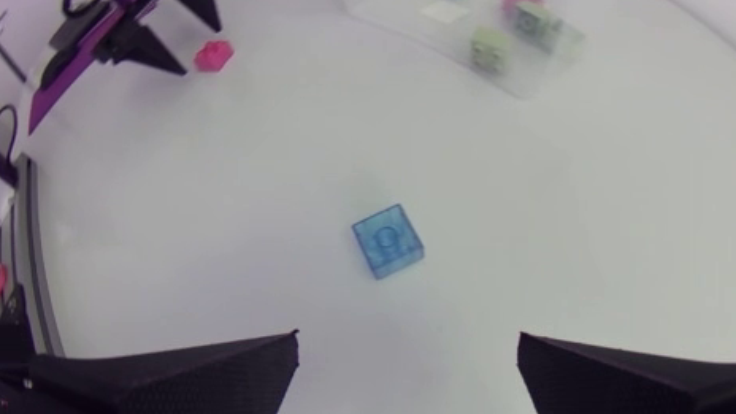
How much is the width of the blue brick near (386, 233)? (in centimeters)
roughly 3cm
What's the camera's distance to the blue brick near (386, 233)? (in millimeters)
I'd say 205mm.
